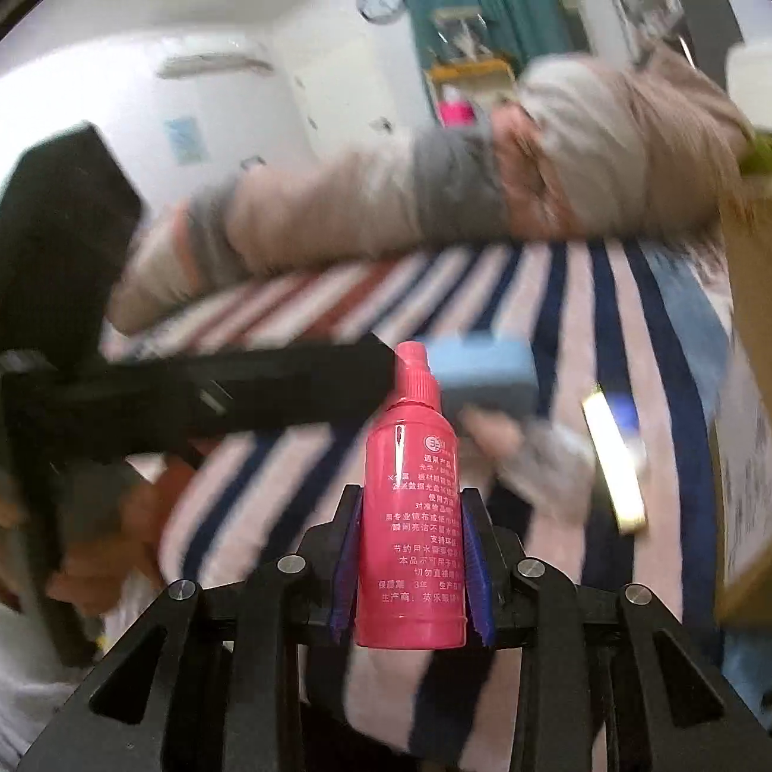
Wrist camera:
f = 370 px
[request] Which has the lower depth value, the pink bottle near column 411, row 598 or the striped blanket near column 629, row 317? Answer in a sentence.
[reply] The pink bottle is the nearer one.
[request] I'm about to grab the pink bottle near column 411, row 598. How wide is it? Round it. Tell me briefly.
[reply] About 3 centimeters across.
[request] Compute the depth of the light blue block near column 483, row 371 in camera coordinates. Round it. Tell me briefly.
[reply] Depth: 21 centimeters.
